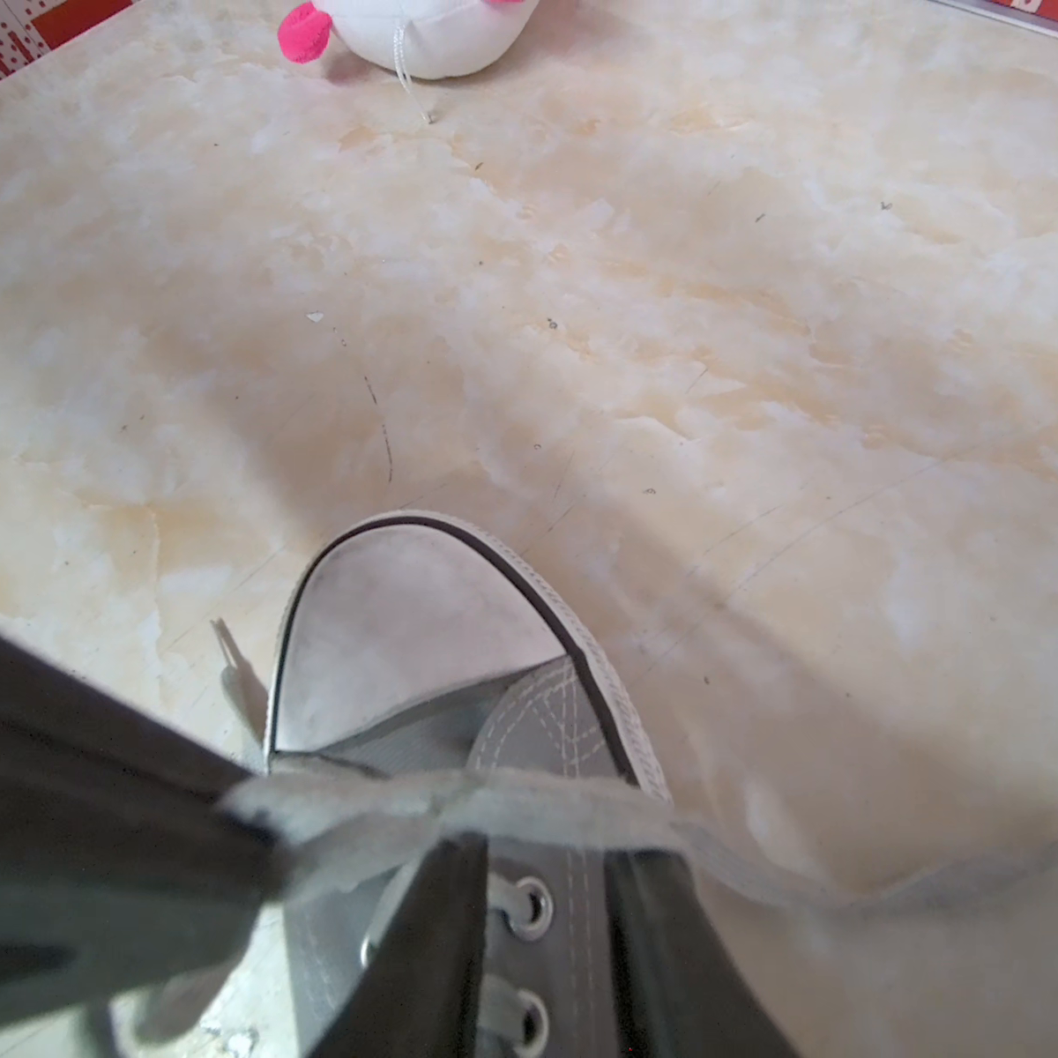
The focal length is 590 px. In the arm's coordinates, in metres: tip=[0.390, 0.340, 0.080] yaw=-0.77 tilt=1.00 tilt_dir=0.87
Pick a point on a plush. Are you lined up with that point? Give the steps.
Plush: pixel (424, 38)
Spot straight below the gripper: (566, 871)
Error right in the image ~ -0.058 m
Error up in the image ~ 0.309 m
Image right, in the arm's axes = (cos(yaw), sin(yaw)) = (cos(-0.77), sin(-0.77)) = (0.718, -0.696)
Image up, in the arm's axes = (-sin(yaw), cos(yaw)) = (0.696, 0.718)
Move = error right * image right + error up * image up = -0.058 * (0.718, -0.696) + 0.309 * (0.696, 0.718) = (0.173, 0.262) m
New position = tip + move = (0.390, 0.340) + (0.173, 0.262) = (0.563, 0.602) m
Distance to move = sqrt(0.173**2 + 0.262**2) = 0.314 m
Lined up (within 0.02 m)? 0.314 >= 0.02, so no
